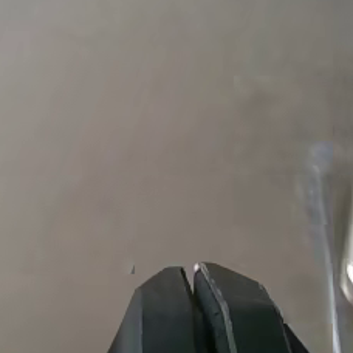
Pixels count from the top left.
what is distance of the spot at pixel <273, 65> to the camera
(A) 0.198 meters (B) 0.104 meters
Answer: A
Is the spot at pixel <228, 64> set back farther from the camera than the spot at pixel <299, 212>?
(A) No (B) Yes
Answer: B
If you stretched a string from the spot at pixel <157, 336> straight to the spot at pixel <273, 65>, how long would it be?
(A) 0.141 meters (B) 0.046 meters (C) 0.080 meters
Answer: A
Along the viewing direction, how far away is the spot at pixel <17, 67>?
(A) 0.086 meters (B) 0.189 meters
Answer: B
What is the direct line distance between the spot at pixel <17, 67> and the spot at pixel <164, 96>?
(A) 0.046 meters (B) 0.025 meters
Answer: A
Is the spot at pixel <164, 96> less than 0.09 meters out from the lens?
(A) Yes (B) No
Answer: B
